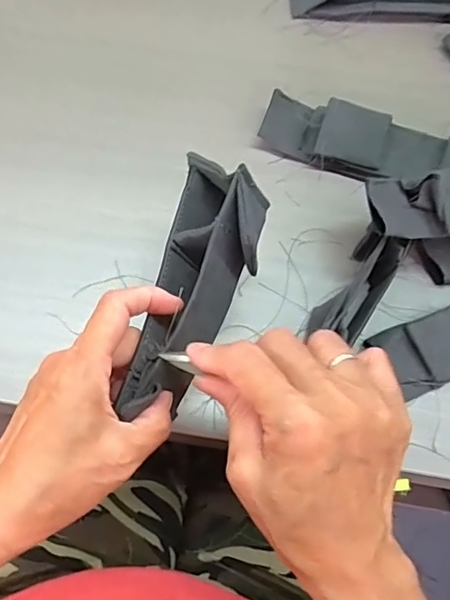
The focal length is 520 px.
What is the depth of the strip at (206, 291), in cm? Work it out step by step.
Edge pixels: (207, 158), (129, 421)
Real span ~ 16.1 cm
Span in pixels = sqrt((207 - 129)**2 + (421 - 158)**2) = 274 px
Distance from the camera = focal length * real span / span in pixels = 520 * 16.1 / 274 = 30.6 cm
